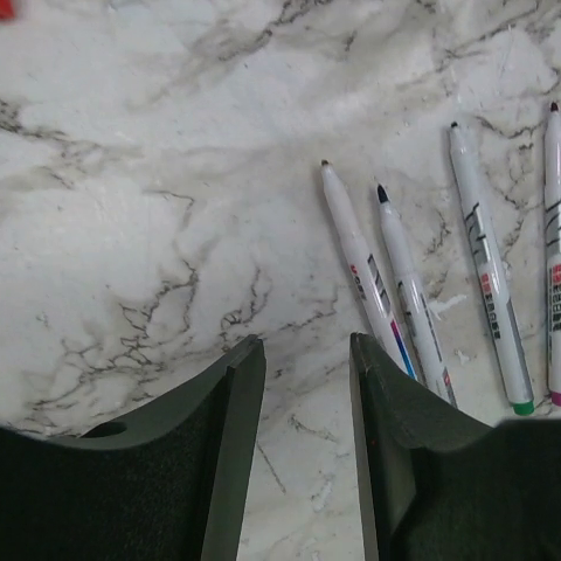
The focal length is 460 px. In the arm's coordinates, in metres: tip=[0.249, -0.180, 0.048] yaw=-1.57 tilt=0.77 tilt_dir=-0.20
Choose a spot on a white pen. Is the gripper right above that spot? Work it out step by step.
White pen: pixel (483, 244)
Going straight down, the gripper lands at: (292, 322)
Gap right in the picture ≈ 0.077 m
Gap up in the picture ≈ 0.031 m
Picture right, in the arm's axes = (cos(yaw), sin(yaw)) = (cos(-1.57), sin(-1.57)) = (0.001, -1.000)
Picture up, in the arm's axes = (-sin(yaw), cos(yaw)) = (1.000, 0.001)
Move = gap right * picture right + gap up * picture up = 0.077 * (0.001, -1.000) + 0.031 * (1.000, 0.001) = (0.031, -0.077) m
New position = tip + move = (0.249, -0.180) + (0.031, -0.077) = (0.280, -0.257) m
Length of the move = sqrt(0.031^2 + (-0.077)^2) = 0.083 m
Lined up (within 0.02 m)? 0.083 >= 0.02, so no
